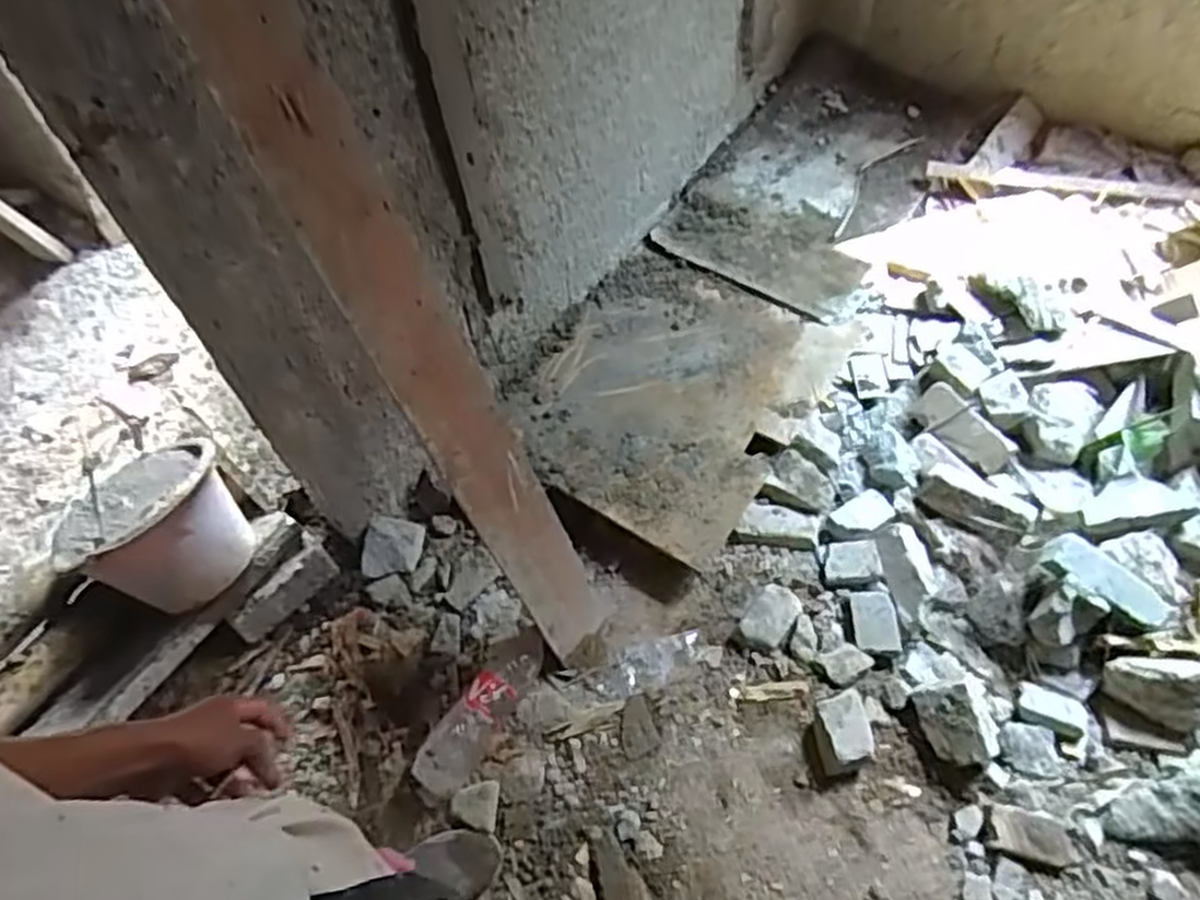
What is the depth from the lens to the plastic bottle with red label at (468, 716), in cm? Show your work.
Edge pixels: (535, 629), (423, 796)
True span across the view ≈ 34.2 cm
Apparent span = √((535 - 423)² + (796 - 629)²) = 201 px
Focal length ≈ 830 px
Depth = focal length × true span / apparent span = 830 × 34.2 / 201 = 141.2 cm
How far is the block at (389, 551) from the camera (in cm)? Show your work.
Edge pixels: (362, 547), (424, 547)
True span across the view ≈ 11.9 cm
Apparent span = 424 - 362 = 62 px
Depth = focal length × true span / apparent span = 830 × 11.9 / 62 = 159.3 cm
